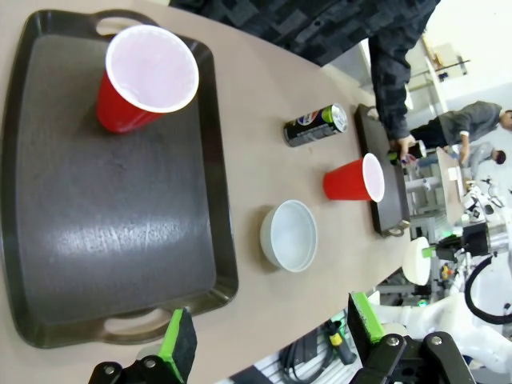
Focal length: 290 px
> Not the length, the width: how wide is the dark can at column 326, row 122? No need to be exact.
5 cm
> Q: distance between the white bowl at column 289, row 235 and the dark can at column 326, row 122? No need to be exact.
20 cm
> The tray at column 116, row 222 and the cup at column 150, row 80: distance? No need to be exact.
17 cm
